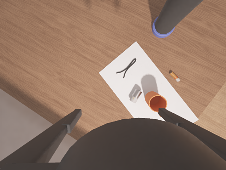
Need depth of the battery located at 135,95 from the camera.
445 mm.
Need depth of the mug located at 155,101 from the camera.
462 mm.
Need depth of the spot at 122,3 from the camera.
452 mm.
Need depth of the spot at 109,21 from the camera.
468 mm.
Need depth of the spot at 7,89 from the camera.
596 mm.
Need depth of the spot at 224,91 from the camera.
1232 mm.
